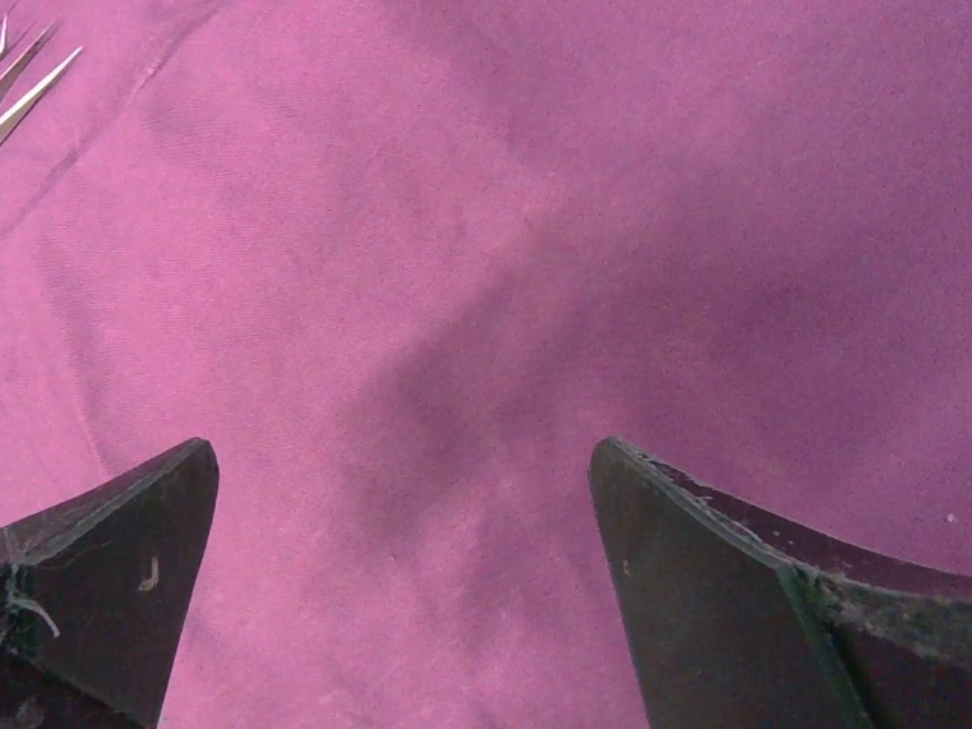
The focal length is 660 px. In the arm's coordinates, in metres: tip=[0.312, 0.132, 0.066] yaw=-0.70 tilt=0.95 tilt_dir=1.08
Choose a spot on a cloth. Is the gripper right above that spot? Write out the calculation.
Cloth: at (397, 242)
Spot straight below the gripper: (456, 438)
Offset right in the image ≈ -0.019 m
Offset up in the image ≈ 0.063 m
Image right, in the arm's axes = (cos(yaw), sin(yaw)) = (cos(-0.70), sin(-0.70)) = (0.765, -0.644)
Image up, in the arm's axes = (-sin(yaw), cos(yaw)) = (0.644, 0.765)
Move = offset right × image right + offset up × image up = -0.019 × (0.765, -0.644) + 0.063 × (0.644, 0.765) = (0.026, 0.060) m
New position = tip + move = (0.312, 0.132) + (0.026, 0.060) = (0.338, 0.192) m
Distance to move = √(0.026² + 0.060²) = 0.065 m
Lined up (within 0.02 m)? 0.065 ≥ 0.02, so no
